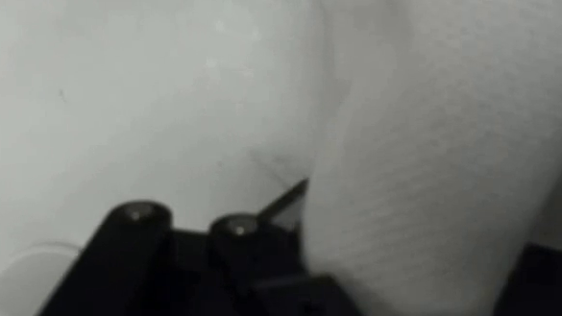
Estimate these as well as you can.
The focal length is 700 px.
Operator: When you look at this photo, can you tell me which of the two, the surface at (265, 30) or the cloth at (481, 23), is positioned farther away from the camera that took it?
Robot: the surface at (265, 30)
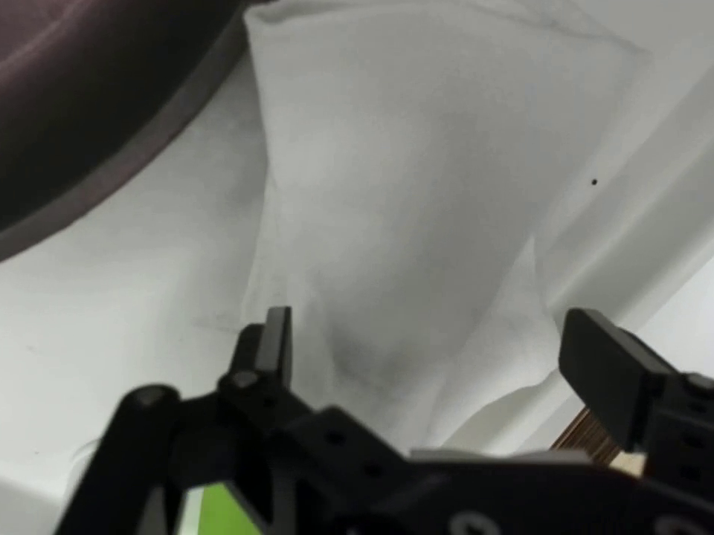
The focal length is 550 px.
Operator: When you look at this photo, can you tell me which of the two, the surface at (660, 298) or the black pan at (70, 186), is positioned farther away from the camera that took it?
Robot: the surface at (660, 298)
